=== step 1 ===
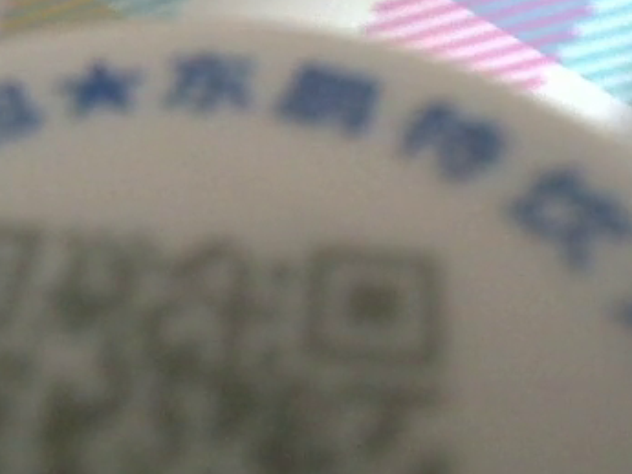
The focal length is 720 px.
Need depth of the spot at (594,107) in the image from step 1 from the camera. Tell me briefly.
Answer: Somewhere near 36.1 cm.
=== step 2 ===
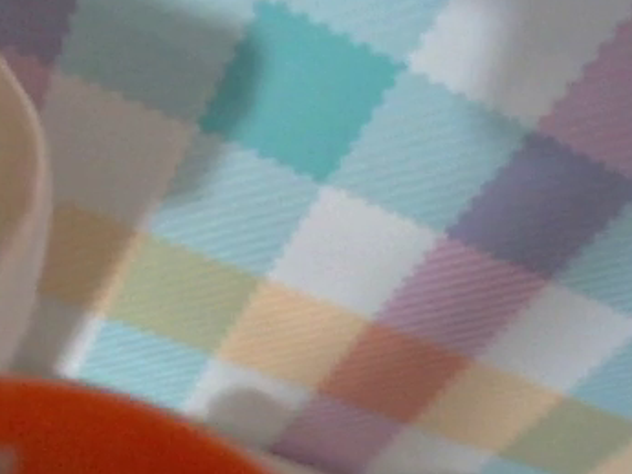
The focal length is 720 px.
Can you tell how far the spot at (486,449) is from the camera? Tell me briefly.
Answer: Looks like 62.1 cm.
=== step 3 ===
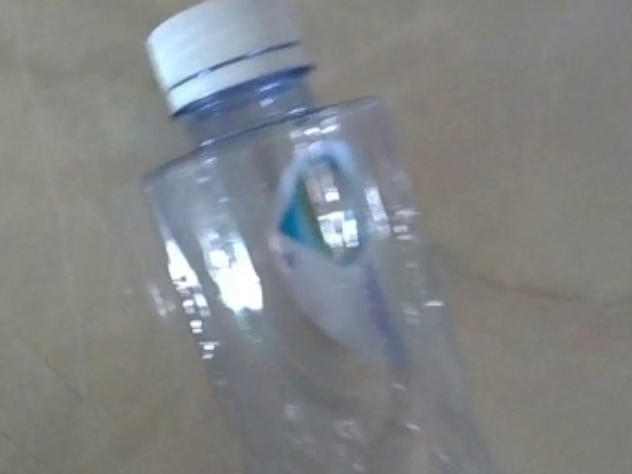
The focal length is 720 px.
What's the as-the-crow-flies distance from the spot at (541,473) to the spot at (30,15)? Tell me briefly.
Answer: I get 20.2 cm.
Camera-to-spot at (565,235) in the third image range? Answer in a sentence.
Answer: The spot at (565,235) in the third image sits about 24.6 cm away.
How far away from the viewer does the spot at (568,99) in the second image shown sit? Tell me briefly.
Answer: The depth is 42.5 cm.
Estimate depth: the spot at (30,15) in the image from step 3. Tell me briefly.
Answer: 16.5 cm.
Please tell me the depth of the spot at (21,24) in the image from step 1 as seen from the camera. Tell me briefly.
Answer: Close to 38.1 cm.
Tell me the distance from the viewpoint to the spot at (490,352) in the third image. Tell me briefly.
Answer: Maybe 22.8 cm.
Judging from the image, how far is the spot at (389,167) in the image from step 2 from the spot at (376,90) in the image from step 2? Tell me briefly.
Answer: roughly 5.3 cm
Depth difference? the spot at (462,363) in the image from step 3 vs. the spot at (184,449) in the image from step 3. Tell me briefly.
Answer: It's 4.5 cm deeper.
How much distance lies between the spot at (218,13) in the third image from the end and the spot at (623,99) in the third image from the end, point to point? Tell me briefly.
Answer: I get 20.1 cm.
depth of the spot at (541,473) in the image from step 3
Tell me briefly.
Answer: Maybe 23.6 cm.
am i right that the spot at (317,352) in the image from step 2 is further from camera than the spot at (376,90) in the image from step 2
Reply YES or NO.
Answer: YES.
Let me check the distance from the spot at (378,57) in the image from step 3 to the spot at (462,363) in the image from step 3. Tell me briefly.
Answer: I get 9.4 cm.
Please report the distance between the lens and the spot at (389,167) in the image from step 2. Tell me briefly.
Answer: Close to 44.8 cm.
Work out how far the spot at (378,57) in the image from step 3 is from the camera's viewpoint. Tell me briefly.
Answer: It's 21.3 cm away.
